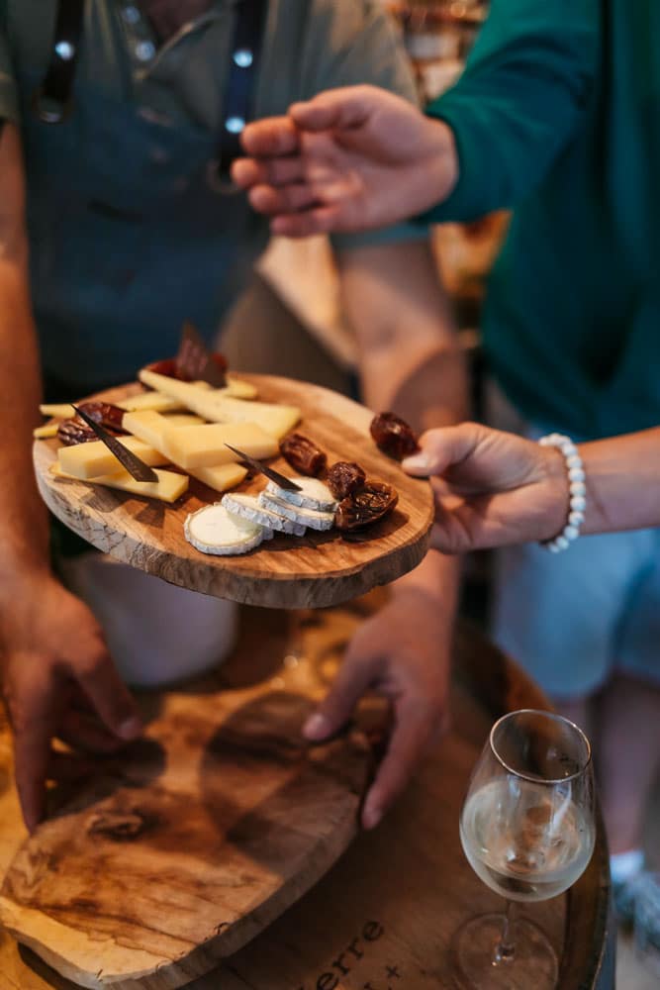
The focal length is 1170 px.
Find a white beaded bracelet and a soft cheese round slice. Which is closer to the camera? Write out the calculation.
White beaded bracelet: at (573, 490), depth ≈ 76.1 cm
Soft cheese round slice: at (260, 514), depth ≈ 60.5 cm
Compare the depths: 60.5 < 76.1
Answer: soft cheese round slice
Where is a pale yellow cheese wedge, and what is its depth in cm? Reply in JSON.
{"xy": [225, 406], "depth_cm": 72.8}
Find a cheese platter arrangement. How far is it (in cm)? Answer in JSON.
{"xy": [238, 483], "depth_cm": 66.4}
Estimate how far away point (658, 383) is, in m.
0.991
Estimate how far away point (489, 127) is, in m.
0.911
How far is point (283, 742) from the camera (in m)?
0.815
